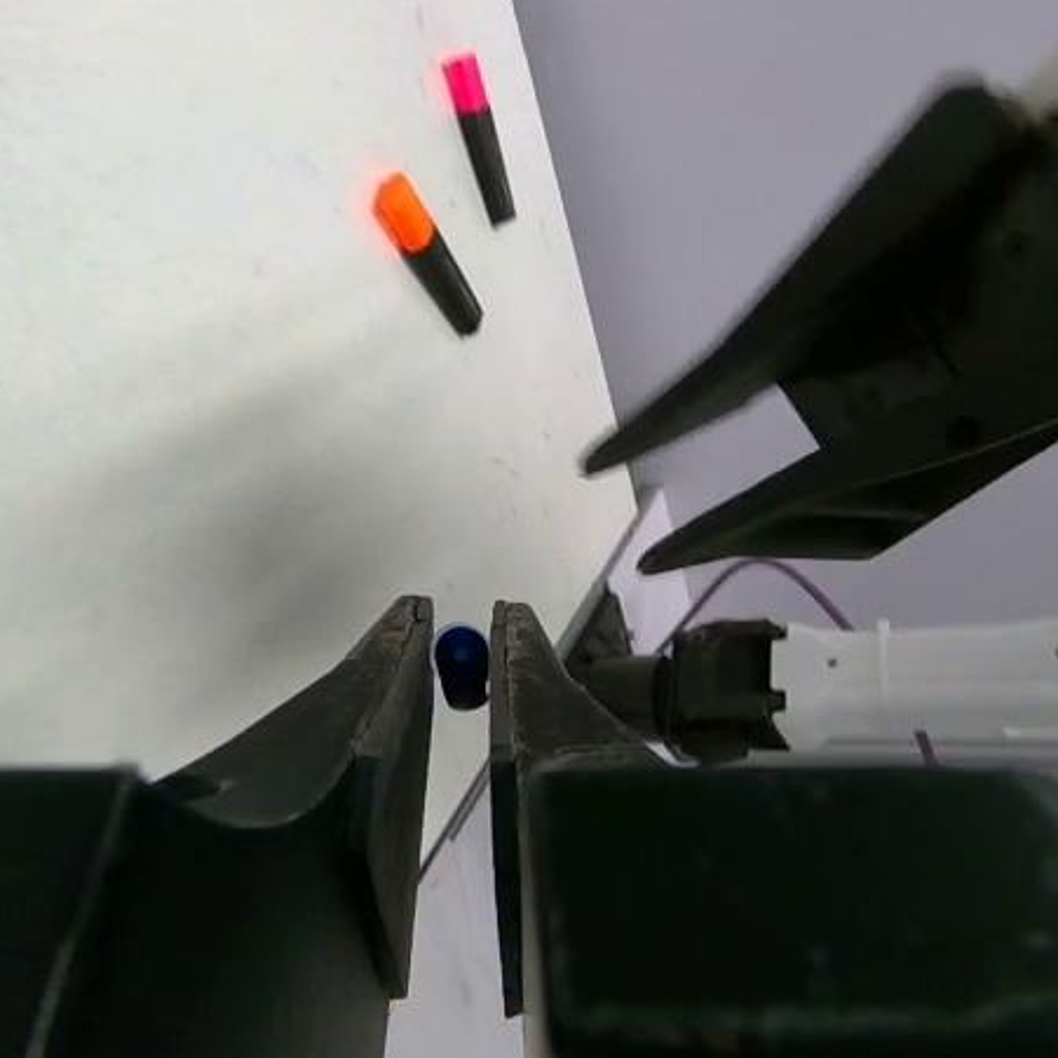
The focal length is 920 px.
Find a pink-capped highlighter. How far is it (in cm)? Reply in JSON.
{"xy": [463, 76], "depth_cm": 57.3}
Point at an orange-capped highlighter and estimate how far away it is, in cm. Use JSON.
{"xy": [402, 214], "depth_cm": 49.0}
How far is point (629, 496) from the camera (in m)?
0.82
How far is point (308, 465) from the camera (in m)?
0.42
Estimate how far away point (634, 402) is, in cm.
85.1
